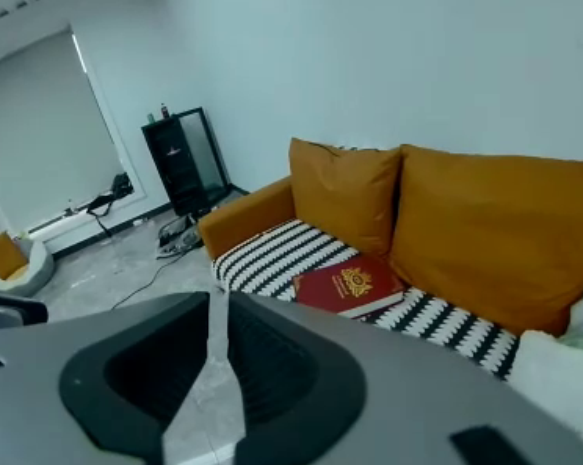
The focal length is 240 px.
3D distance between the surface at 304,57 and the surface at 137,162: 217 cm
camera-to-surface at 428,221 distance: 61 cm
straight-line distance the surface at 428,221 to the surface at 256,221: 70 cm
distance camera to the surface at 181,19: 144 cm
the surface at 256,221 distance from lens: 108 cm
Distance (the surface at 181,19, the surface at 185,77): 67 cm
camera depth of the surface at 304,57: 89 cm
